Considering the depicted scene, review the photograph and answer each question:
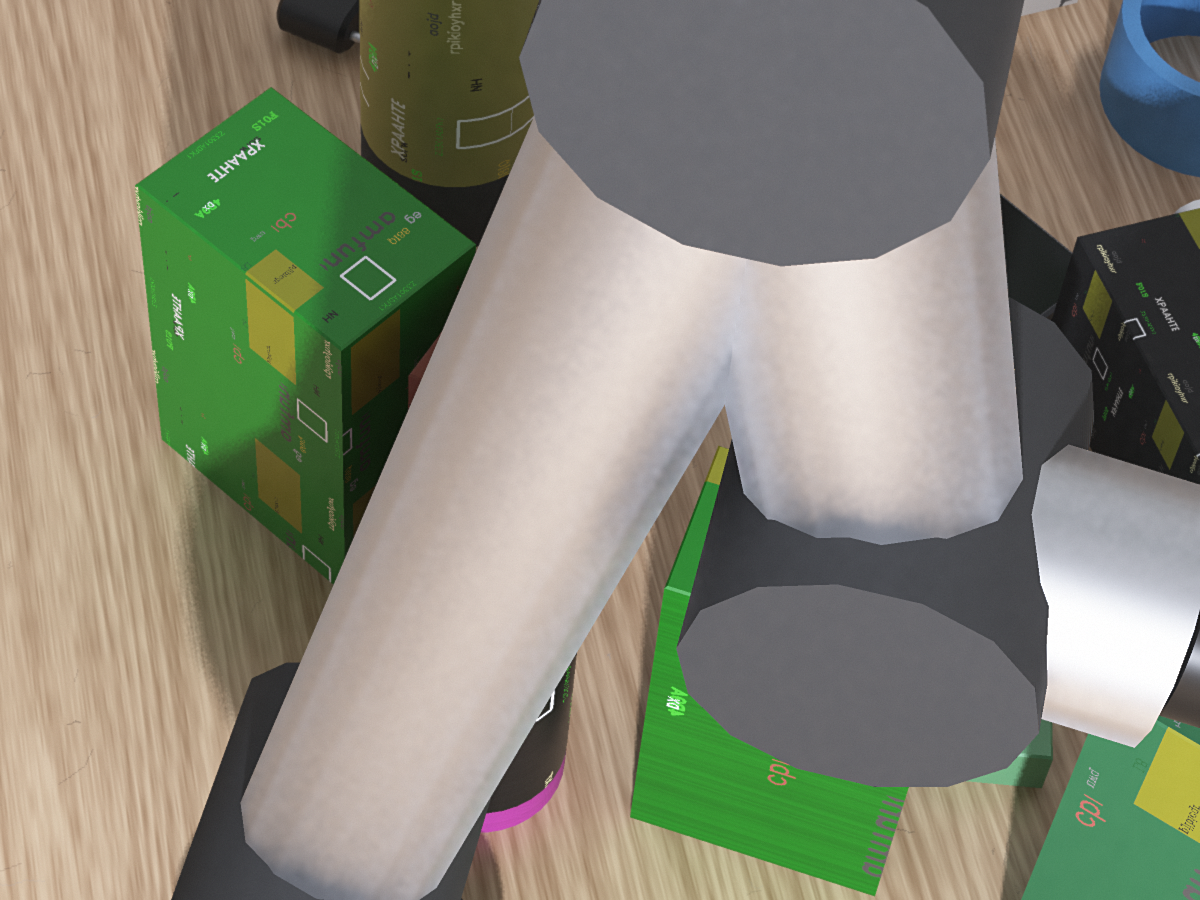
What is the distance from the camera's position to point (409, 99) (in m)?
1.145

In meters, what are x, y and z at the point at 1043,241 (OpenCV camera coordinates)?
(0.186, -0.087, 1.227)

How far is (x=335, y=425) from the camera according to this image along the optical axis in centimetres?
102.8

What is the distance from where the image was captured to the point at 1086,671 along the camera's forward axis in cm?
67.6

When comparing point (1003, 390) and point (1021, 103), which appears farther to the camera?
point (1021, 103)

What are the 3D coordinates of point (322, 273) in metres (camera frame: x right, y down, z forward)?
(-0.095, -0.061, 1.006)

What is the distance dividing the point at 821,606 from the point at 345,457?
1.358 ft

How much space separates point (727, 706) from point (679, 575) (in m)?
0.245

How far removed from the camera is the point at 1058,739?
1.099 m

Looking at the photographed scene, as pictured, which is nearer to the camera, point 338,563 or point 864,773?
point 864,773

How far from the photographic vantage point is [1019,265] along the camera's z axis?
1.219 m

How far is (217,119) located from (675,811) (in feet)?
1.260

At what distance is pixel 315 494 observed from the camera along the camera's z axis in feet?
3.533

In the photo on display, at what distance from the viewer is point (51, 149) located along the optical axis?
1.233 m

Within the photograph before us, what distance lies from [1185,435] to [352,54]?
1.346 feet

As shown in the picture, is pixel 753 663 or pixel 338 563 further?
pixel 338 563

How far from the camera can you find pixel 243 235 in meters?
1.013
